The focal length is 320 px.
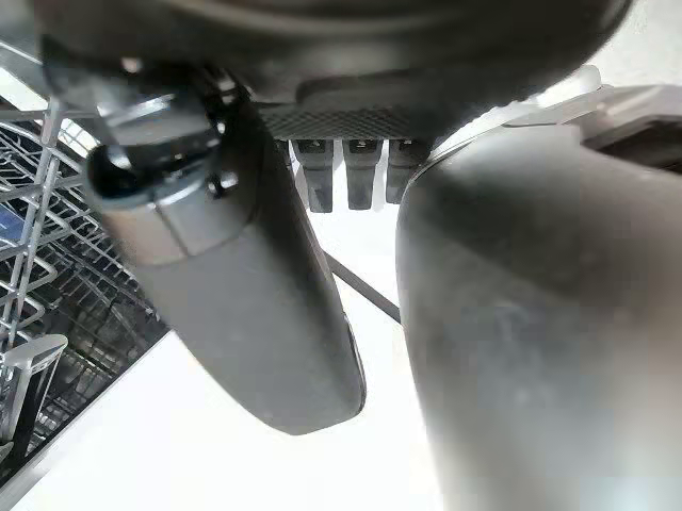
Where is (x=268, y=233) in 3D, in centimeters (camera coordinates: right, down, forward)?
(-1.4, -0.6, 6.0)

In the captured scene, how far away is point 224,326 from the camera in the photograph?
68 millimetres

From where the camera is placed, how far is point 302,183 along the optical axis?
0.147 m

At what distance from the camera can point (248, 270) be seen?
61mm

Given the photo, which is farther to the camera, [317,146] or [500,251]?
[317,146]

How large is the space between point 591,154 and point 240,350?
0.099 m

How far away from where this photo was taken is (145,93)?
0.050 metres

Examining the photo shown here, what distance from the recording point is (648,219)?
2.49 inches

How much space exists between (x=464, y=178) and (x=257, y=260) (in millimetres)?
68

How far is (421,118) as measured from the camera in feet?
0.234

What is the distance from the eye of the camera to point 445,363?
73 mm

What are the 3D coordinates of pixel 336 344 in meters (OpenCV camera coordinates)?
(-0.001, 0.019, 0.080)

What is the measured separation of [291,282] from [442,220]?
4.7 centimetres

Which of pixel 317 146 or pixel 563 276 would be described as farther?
pixel 317 146

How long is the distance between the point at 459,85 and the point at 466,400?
0.201ft

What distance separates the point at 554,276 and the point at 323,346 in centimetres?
5.2

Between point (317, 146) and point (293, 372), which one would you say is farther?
point (317, 146)

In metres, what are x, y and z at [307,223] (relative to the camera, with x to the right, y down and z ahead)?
(-0.007, -0.010, 0.073)

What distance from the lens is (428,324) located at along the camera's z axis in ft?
0.263

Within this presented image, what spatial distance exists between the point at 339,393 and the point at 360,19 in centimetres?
8.0

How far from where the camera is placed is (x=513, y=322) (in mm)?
65
